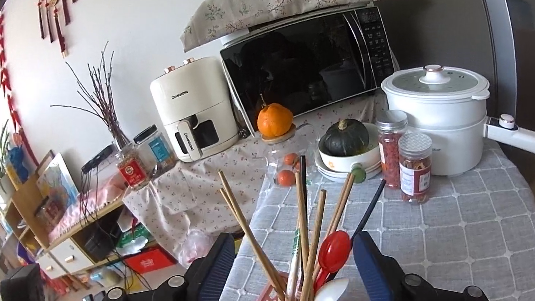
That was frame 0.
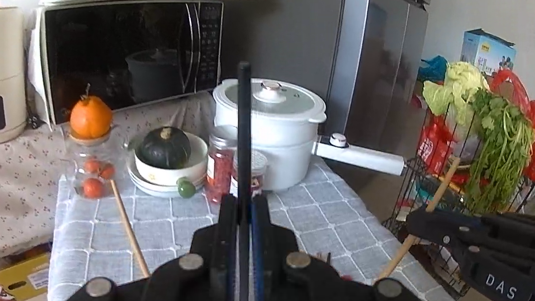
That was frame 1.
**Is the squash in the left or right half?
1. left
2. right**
1

